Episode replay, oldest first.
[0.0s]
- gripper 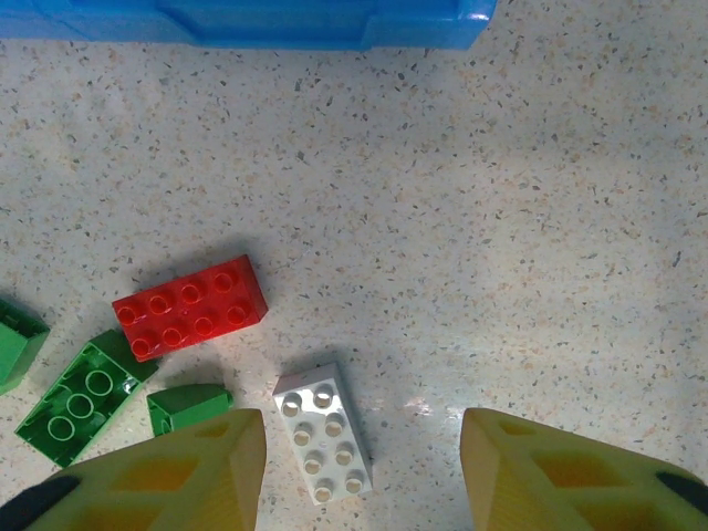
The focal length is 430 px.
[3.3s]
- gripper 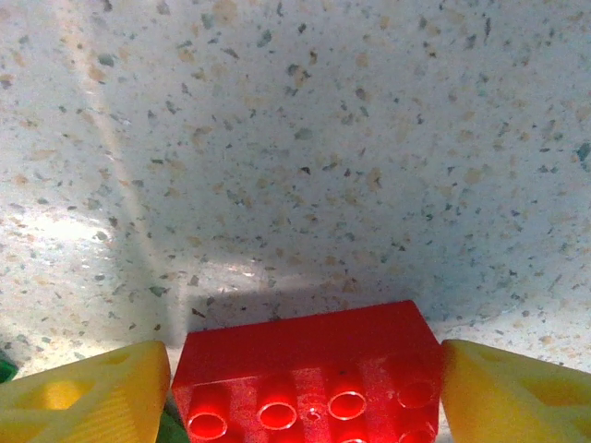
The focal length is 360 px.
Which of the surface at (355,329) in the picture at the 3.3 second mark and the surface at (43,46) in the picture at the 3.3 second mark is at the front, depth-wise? the surface at (43,46) in the picture at the 3.3 second mark
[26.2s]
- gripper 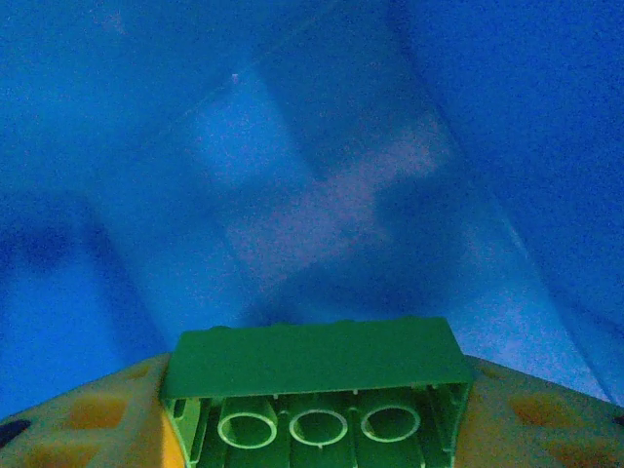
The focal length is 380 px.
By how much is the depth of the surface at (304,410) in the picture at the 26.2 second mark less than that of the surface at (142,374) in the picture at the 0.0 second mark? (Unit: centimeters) 12.6 cm
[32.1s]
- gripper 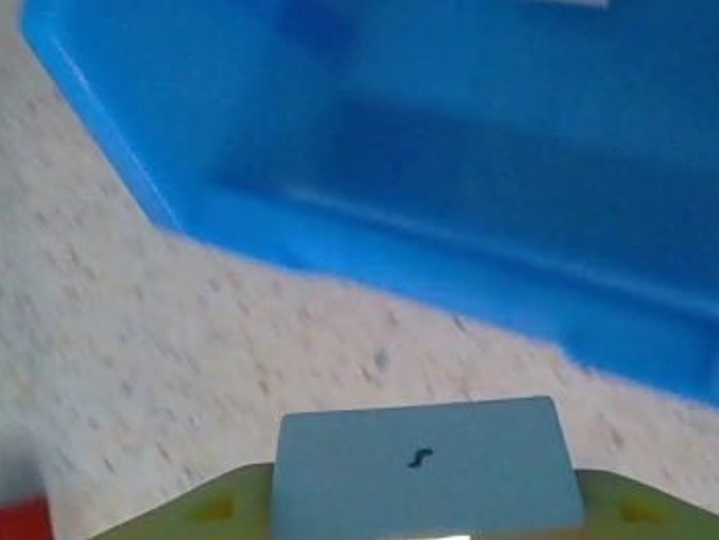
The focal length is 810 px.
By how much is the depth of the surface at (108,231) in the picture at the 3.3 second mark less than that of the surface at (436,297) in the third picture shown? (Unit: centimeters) 3.9 cm
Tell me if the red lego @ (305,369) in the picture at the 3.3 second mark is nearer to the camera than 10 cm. yes
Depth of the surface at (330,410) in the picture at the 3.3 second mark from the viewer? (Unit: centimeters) 8.2 cm
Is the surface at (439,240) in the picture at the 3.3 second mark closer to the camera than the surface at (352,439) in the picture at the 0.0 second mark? yes
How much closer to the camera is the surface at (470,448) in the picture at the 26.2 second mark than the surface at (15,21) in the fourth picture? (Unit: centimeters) 24.1 cm
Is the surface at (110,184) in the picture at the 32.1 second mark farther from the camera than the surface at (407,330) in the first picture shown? yes
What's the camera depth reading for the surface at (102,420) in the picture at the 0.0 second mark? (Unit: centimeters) 21.5 cm
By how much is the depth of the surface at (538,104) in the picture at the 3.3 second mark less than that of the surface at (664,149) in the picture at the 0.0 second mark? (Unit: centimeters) 12.3 cm
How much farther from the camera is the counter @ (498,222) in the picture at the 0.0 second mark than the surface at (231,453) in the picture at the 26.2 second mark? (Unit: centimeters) 11.9 cm
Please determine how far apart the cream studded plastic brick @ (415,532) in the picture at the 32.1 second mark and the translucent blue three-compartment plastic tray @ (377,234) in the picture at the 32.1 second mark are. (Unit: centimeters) 11.7 cm
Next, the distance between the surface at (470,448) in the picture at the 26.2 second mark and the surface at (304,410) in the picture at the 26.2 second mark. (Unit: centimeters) 3.4 cm
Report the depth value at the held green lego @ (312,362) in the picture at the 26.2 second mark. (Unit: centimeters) 8.2 cm
